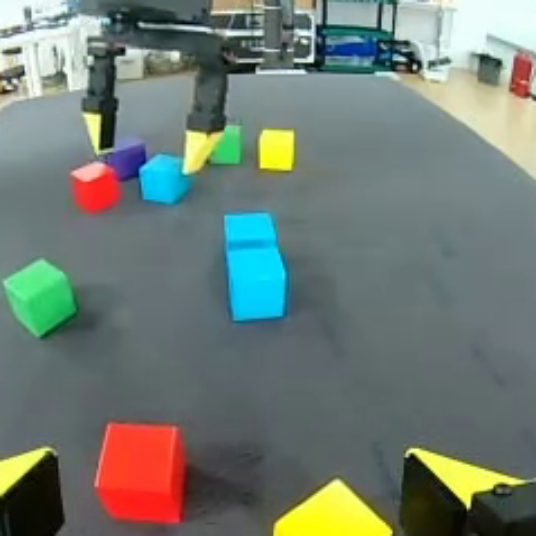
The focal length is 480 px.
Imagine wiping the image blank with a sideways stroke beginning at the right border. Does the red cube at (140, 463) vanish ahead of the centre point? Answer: no
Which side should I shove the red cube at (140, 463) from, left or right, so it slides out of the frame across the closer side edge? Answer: right
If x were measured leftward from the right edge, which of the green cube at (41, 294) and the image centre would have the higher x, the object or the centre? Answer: the object
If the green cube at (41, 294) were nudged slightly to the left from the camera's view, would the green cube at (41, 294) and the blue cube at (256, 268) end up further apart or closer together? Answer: further apart
